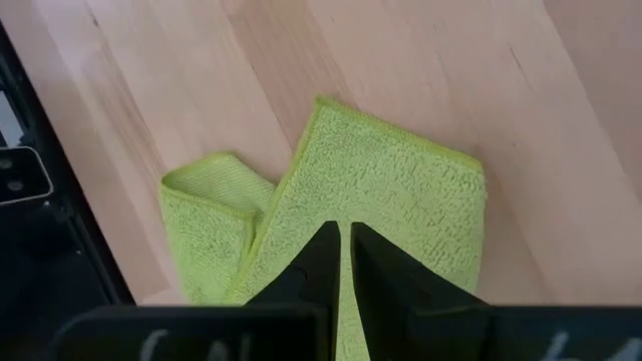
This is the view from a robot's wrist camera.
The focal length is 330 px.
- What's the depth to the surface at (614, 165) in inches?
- 5.7 inches.
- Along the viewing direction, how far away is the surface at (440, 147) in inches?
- 5.9 inches.
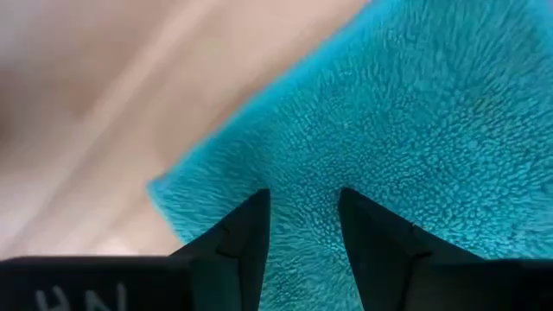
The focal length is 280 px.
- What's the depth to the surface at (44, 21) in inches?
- 5.0 inches.
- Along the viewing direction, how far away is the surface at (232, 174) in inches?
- 4.8 inches.
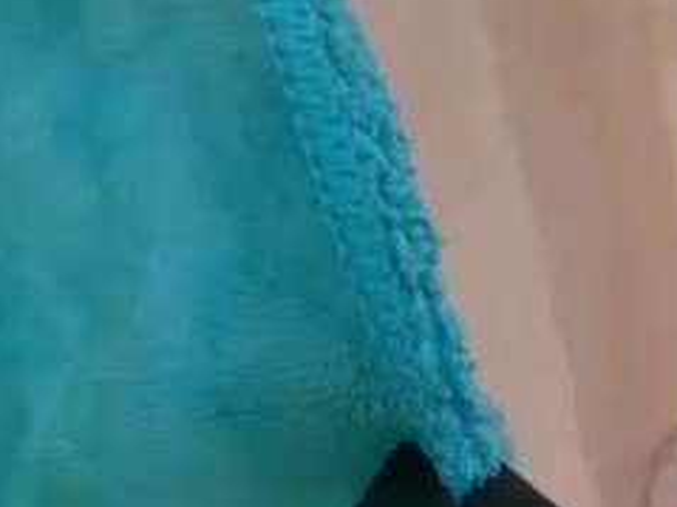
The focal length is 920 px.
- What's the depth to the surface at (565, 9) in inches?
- 10.8 inches.
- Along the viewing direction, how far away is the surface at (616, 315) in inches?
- 10.3 inches.
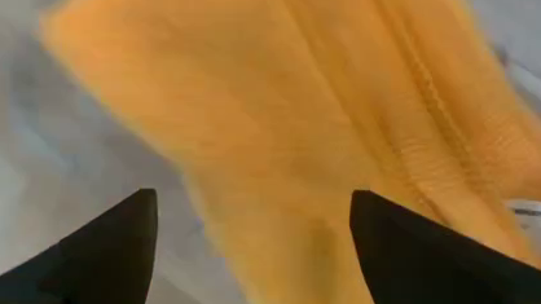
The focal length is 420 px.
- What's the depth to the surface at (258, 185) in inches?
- 6.1 inches.
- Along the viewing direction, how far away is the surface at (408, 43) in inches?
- 5.3 inches.
